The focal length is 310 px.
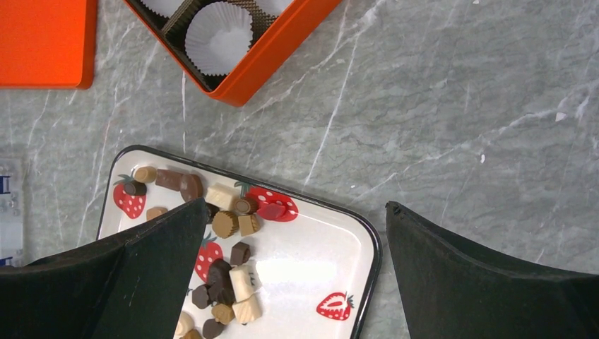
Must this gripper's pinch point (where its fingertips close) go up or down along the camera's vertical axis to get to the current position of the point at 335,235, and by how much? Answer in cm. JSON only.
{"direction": "down", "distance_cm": 5.4}

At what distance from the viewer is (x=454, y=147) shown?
303mm

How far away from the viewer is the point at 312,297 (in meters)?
0.34

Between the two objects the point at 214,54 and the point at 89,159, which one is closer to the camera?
the point at 214,54

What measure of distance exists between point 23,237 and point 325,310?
1.552ft

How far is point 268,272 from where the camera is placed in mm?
353

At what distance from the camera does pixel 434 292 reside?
0.09 m

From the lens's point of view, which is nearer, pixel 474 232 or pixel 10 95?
pixel 474 232

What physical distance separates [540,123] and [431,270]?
0.27 metres

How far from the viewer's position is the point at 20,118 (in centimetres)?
46.4

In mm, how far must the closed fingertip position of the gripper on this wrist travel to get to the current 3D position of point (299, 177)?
197

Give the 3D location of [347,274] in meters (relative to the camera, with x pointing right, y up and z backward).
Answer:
(0.045, -0.114, -0.328)

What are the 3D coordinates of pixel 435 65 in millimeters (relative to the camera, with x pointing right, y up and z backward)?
(132, 104, -308)

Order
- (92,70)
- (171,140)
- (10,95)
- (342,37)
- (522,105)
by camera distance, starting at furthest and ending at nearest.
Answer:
1. (10,95)
2. (92,70)
3. (171,140)
4. (342,37)
5. (522,105)

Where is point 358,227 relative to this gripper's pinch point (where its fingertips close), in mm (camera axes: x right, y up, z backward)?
(61, -43, -168)

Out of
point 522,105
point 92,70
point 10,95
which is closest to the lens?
point 522,105

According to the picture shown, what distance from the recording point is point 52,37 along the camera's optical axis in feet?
1.44

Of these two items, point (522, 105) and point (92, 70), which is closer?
point (522, 105)

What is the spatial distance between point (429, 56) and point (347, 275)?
24.3cm

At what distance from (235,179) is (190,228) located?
0.730 ft

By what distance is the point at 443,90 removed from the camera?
0.31m

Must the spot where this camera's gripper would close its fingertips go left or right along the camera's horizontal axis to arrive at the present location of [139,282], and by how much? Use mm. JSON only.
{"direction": "left", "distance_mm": 44}

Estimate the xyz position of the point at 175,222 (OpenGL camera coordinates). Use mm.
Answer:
(-49, -21, -116)

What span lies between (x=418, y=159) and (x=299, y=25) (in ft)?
0.60

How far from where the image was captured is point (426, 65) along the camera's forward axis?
0.31 meters

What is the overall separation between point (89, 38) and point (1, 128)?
0.724 ft

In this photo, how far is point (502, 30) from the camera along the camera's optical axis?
291 mm
